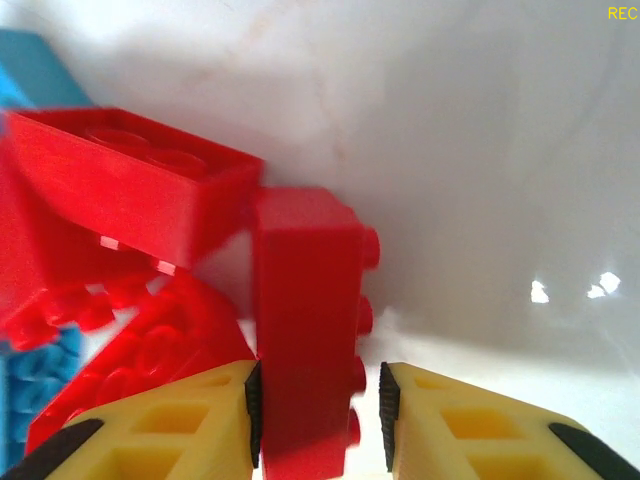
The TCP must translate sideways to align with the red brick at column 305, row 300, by 0.4 cm to the left.
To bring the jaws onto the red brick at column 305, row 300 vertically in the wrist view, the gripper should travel 2.9 cm up.
